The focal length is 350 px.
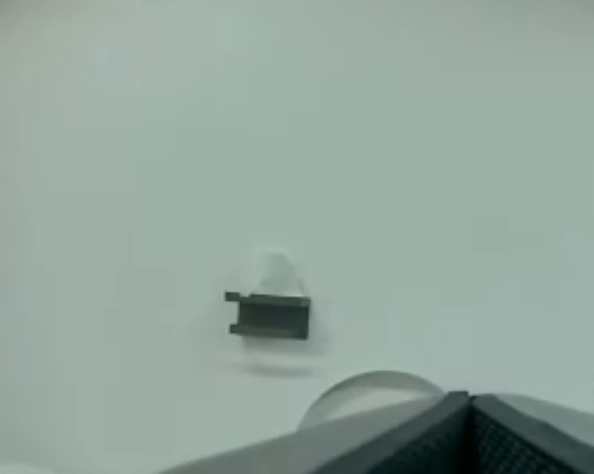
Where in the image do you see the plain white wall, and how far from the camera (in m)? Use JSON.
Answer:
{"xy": [429, 86], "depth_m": 0.960}

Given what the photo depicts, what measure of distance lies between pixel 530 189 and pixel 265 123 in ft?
2.610

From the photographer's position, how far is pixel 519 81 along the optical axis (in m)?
0.897

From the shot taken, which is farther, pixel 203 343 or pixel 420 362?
pixel 203 343

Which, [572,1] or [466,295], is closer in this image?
[466,295]

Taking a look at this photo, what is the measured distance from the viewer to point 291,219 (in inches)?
37.76

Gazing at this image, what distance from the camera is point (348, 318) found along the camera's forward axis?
0.865 m

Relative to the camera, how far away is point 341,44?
106.2cm

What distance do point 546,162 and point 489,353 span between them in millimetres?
596

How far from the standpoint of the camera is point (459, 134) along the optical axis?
2.963 ft

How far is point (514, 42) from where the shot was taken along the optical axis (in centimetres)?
93.5

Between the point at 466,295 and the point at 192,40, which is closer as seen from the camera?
the point at 466,295

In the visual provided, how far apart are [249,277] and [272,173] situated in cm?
28.4

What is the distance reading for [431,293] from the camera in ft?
2.712

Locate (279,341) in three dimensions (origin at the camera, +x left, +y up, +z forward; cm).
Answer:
(5.1, -25.6, 89.7)

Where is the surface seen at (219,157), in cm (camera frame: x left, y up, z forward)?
(22.4, 22.0, 105.5)

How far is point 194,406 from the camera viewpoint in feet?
3.028

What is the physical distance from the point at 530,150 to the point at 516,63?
346 millimetres
